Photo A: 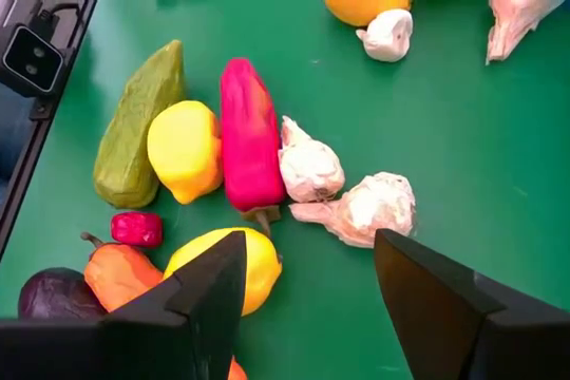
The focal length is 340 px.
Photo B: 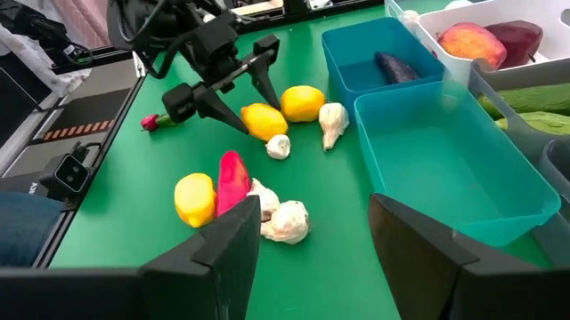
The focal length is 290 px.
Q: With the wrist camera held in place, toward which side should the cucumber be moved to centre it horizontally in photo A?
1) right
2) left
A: 1
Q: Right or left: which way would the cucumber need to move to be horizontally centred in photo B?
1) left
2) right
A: 1
